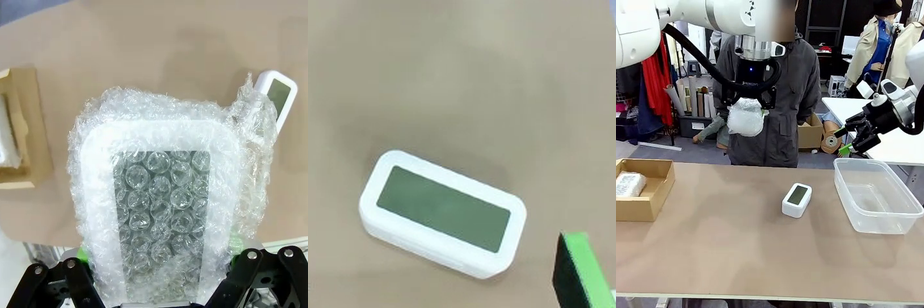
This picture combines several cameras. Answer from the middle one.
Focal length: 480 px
Measured end to end, the bare clock at 443,214 is approximately 5.4 inches.
For the bare clock at 443,214, the width is 3.0 inches.
The camera sees the bare clock at 443,214 at a depth of 15.3 inches.
